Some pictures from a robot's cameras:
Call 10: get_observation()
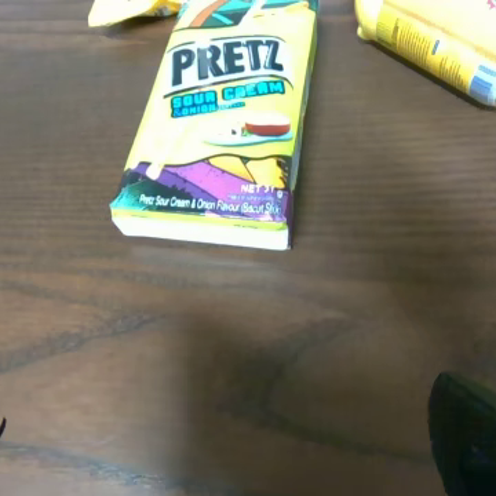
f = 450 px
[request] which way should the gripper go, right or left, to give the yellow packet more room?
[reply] left
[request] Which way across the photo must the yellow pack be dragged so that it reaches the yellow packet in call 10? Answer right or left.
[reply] right
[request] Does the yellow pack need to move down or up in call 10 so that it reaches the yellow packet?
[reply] up
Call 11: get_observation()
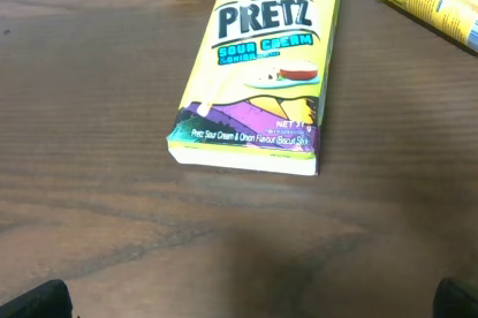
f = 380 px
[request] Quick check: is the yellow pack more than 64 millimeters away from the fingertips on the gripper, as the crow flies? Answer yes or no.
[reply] yes
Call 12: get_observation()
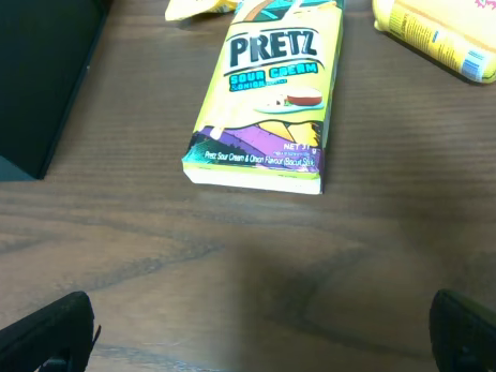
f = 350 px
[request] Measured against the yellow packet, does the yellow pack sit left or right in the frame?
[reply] left
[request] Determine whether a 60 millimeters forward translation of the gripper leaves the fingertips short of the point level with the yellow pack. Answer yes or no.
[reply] yes
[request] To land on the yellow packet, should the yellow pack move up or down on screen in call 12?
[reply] up
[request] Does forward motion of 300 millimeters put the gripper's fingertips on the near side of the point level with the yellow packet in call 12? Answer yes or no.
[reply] no
